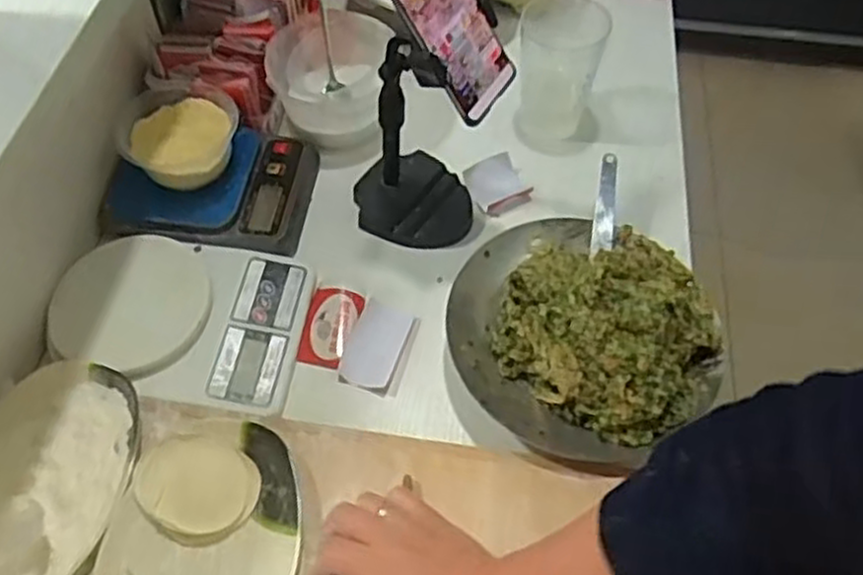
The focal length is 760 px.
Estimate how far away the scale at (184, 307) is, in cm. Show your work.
Edges: (52, 295), (297, 339)
True size ≈ 22.4 cm
Apparent size = √((297 - 52)² + (339 - 295)²) = 249 px
Depth = focal length × true size / apparent size = 760 × 22.4 / 249 = 68.4 cm
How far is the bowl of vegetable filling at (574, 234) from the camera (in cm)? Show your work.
Edges: (466, 261), (648, 453)
True size ≈ 22.1 cm
Apparent size = √((648 - 466)² + (453 - 261)²) = 265 px
Depth = focal length × true size / apparent size = 760 × 22.1 / 265 = 63.4 cm
